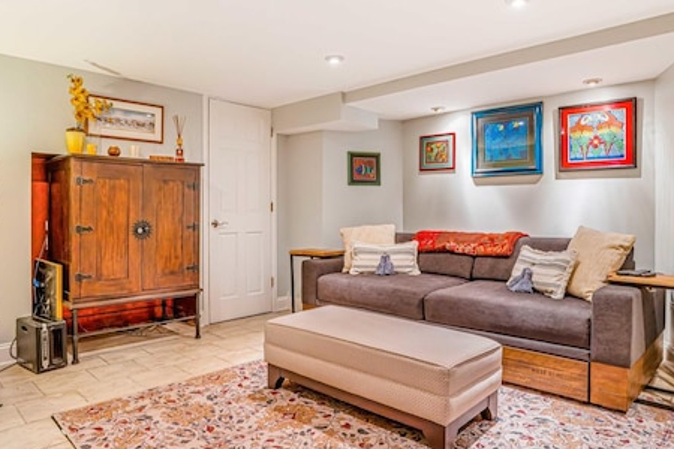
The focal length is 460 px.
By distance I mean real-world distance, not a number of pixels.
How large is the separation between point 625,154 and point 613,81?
23.6 inches

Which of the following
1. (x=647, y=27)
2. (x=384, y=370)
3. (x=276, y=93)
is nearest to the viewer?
(x=384, y=370)

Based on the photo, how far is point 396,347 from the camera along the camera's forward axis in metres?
2.39

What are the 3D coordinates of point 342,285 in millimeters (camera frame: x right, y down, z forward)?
(38, 536, 4122)

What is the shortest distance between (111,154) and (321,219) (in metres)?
2.20

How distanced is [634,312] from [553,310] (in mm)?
418

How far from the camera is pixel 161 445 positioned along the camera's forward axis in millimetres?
2264

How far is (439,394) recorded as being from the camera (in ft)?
7.10

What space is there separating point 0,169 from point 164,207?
1201mm

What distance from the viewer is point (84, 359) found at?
11.5ft

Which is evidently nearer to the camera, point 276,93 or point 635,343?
point 635,343

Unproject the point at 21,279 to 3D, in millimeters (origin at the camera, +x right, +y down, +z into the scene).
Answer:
(-2457, 424, 3477)

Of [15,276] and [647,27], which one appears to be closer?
[647,27]

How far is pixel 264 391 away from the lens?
295 centimetres

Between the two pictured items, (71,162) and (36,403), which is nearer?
(36,403)

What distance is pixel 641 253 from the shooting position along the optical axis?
3844 mm

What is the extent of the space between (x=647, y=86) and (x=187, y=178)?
12.6 feet

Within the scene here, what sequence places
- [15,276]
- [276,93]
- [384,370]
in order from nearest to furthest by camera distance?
[384,370] < [15,276] < [276,93]

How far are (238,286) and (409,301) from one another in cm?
208

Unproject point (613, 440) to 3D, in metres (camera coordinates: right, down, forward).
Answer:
(1.37, 1.08, 2.41)

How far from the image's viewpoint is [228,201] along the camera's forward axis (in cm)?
480

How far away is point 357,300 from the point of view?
4.00 m

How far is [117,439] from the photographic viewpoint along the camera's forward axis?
2308 millimetres
